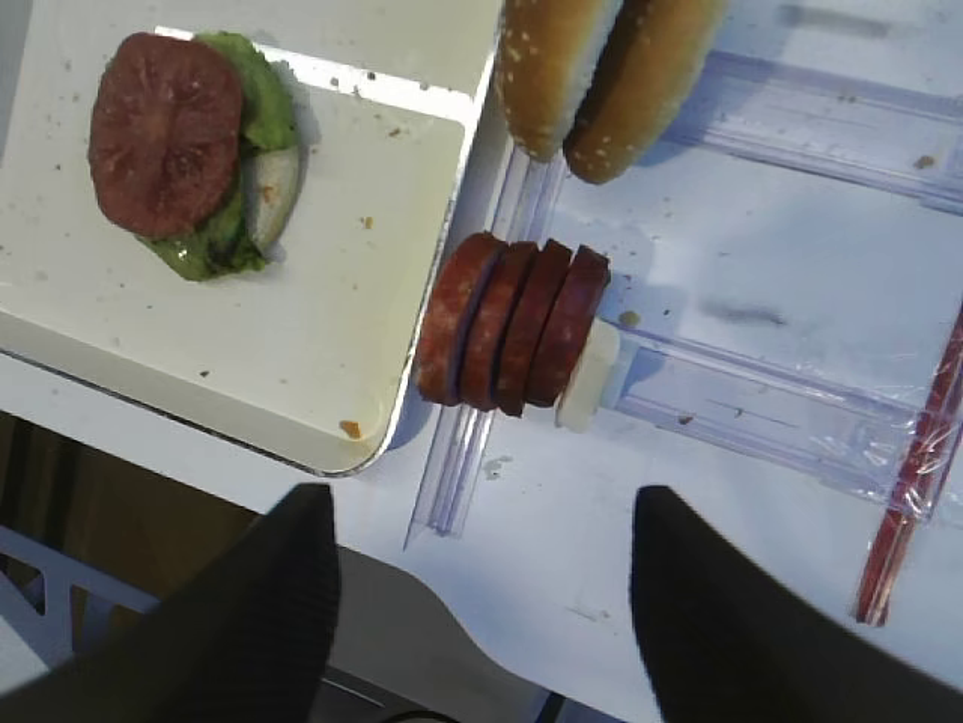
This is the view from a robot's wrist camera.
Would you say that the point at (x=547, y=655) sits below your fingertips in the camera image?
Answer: Yes.
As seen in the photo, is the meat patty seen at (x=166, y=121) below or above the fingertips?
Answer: In the photo, the meat patty seen at (x=166, y=121) is above the fingertips.
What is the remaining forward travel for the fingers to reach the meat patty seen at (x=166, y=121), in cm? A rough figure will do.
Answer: Looks like 22cm.
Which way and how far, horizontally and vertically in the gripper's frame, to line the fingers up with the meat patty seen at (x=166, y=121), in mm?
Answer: The gripper should go 129mm left and 46mm up.
